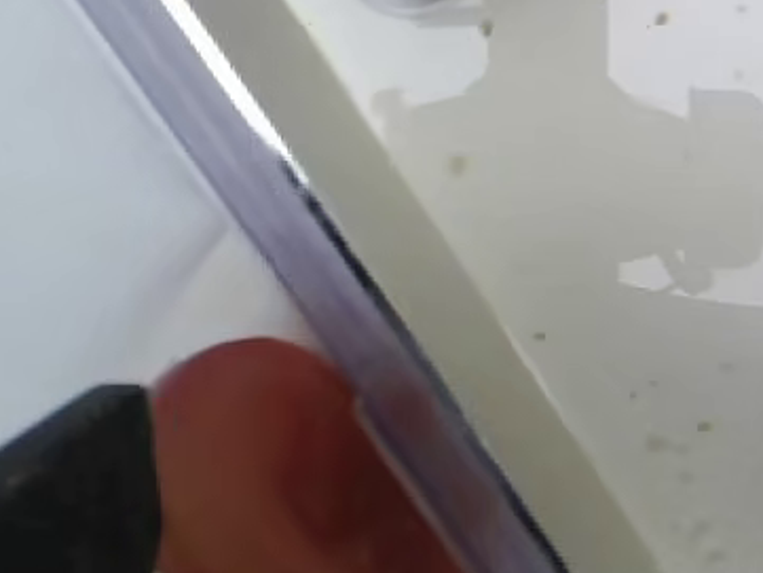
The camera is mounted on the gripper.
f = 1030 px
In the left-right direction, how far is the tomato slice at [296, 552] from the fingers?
Left 1.3 in
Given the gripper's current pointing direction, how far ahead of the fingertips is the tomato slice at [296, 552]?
About 0.8 in
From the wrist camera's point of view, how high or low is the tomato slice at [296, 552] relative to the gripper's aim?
Down 1.2 in
